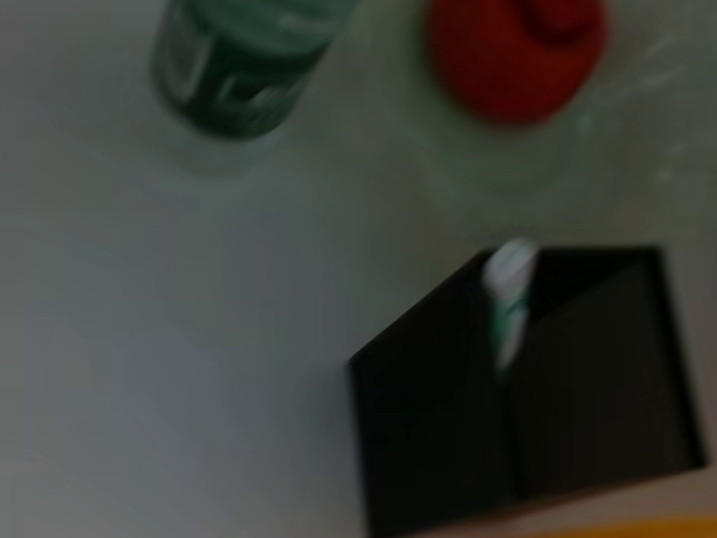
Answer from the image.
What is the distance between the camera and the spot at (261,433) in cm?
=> Approx. 32.8 cm
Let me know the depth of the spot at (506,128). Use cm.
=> Approx. 43.0 cm
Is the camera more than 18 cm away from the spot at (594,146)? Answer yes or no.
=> Yes
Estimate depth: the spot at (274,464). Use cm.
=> Approx. 32.5 cm
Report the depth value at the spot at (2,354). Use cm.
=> Approx. 30.2 cm
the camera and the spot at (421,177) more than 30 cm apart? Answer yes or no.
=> Yes
